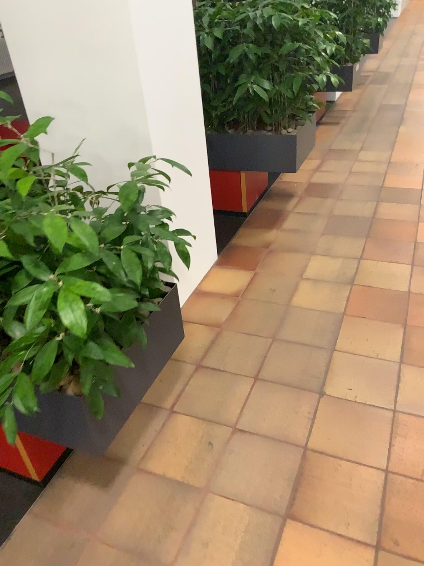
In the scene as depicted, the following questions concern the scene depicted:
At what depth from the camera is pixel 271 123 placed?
8.93 feet

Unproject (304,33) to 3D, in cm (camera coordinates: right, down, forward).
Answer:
(49, -128, 245)

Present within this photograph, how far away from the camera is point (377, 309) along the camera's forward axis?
212 centimetres

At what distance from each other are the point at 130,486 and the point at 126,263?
83 centimetres

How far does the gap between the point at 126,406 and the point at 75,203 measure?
61 centimetres

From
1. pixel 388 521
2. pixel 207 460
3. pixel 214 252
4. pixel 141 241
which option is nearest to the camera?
pixel 141 241

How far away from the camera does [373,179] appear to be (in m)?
3.43

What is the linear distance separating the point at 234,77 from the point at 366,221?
3.81 ft

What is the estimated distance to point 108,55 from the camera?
1697 millimetres

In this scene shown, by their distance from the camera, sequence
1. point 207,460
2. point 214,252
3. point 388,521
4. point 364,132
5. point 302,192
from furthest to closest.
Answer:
point 364,132, point 302,192, point 214,252, point 207,460, point 388,521

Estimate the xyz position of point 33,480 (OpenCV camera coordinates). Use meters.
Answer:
(-0.57, 0.65, 1.51)

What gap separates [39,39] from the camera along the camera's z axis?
70.2 inches

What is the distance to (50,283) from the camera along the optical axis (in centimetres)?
94

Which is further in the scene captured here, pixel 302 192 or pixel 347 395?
pixel 302 192

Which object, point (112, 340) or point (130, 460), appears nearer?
point (112, 340)

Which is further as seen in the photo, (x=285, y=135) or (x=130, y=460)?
(x=285, y=135)

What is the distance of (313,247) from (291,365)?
0.97m

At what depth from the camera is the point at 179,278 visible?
226 centimetres

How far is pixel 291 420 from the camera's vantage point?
1644 mm

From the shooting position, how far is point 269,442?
158 cm

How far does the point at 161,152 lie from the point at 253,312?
2.74 ft

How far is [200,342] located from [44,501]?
862 mm

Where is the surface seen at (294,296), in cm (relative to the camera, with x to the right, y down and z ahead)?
(40, 9, 228)
